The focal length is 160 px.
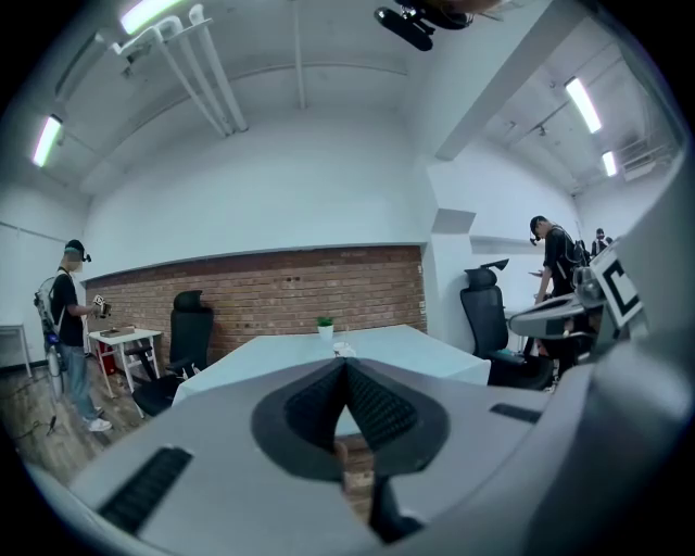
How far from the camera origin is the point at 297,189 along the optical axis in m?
1.177

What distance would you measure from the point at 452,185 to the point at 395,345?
1312mm

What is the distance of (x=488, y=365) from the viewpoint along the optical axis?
1.658 ft

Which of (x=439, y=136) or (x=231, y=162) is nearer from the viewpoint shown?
(x=439, y=136)

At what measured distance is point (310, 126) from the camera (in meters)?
1.246

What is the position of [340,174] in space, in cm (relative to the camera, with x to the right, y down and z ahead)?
(-6.4, -85.8, 122.7)

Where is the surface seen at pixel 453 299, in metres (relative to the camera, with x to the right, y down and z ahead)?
(0.837, 0.172, 1.170)

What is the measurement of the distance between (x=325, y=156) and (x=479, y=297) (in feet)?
5.576

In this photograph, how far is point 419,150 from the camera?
1253 mm

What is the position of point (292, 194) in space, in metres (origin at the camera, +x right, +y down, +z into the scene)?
(-0.434, -0.649, 1.169)

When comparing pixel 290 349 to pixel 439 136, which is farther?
pixel 439 136

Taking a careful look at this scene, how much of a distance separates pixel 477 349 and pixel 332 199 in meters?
1.529

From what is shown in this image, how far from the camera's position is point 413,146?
4.414ft

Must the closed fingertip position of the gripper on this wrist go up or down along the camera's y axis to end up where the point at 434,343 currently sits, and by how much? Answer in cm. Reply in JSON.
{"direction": "down", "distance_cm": 30.6}

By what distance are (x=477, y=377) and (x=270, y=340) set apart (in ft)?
3.896

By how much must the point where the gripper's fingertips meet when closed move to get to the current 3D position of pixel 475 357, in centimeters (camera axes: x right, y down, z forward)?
(53.0, 28.8, 44.3)

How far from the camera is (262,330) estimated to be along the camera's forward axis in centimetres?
117.7

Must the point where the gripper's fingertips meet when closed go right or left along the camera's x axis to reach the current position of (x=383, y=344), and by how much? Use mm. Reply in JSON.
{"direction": "right", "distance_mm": 197}

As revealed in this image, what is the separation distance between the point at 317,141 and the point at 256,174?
0.623 meters

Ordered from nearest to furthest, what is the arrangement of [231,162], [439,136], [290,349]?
[290,349], [439,136], [231,162]

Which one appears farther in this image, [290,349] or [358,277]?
[358,277]

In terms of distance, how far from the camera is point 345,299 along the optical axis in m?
1.279

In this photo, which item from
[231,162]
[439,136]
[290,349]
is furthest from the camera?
[231,162]

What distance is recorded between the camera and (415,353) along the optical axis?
0.711 meters

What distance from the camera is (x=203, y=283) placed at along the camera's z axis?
115.0 cm

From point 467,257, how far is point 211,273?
2.201 metres

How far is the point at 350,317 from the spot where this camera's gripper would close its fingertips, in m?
1.187
